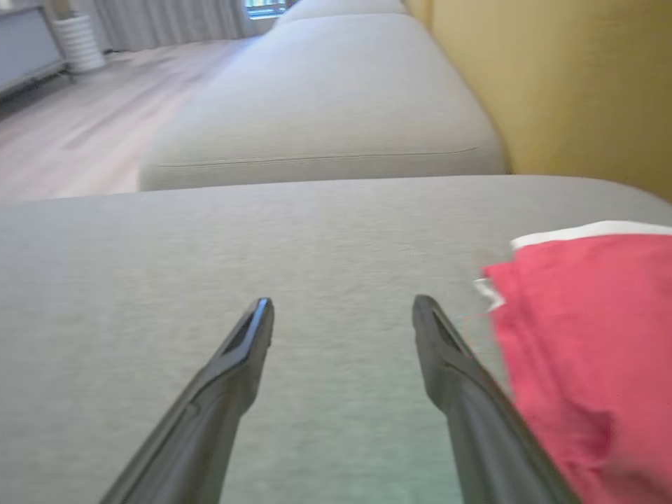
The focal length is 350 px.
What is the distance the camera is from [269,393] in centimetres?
16.7

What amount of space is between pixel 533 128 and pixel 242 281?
1.444ft

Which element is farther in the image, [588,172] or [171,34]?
[171,34]

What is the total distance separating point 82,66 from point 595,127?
3469 millimetres

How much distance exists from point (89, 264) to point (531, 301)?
296 mm

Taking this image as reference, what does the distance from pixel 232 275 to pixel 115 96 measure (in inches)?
97.16

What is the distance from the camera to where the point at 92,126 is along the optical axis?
174.6 centimetres

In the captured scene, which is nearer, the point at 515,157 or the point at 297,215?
the point at 297,215

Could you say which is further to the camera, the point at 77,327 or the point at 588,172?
the point at 588,172

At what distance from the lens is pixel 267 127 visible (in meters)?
0.524

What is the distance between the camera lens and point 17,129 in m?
1.863

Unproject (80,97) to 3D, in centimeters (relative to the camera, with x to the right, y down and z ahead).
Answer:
(-160.0, -96.8, 219.1)

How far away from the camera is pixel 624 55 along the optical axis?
0.350 m

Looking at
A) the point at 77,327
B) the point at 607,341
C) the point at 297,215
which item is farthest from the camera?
the point at 297,215

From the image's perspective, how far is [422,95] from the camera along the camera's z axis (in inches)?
22.90

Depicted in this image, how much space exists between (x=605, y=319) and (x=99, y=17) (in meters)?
4.300

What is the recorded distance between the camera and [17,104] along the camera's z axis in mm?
2233

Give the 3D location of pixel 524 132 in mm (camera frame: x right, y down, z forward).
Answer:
(259, -164, 481)

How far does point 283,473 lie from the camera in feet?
0.457

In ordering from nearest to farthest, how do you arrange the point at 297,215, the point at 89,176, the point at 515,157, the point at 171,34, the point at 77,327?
the point at 77,327 < the point at 297,215 < the point at 515,157 < the point at 89,176 < the point at 171,34

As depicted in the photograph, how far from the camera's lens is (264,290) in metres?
0.221

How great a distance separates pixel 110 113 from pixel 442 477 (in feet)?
7.557

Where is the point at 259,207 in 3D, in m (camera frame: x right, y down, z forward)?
(-0.068, -0.039, 0.312)
